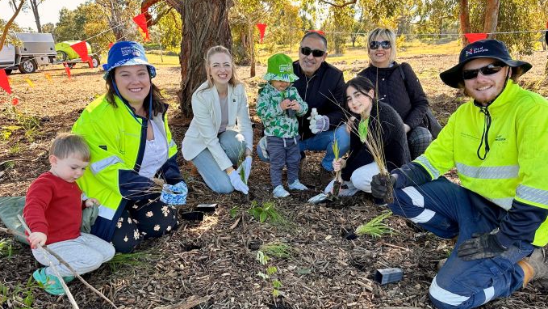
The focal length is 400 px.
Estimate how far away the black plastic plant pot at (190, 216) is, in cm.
326.0
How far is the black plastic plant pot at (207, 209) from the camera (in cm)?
338.5
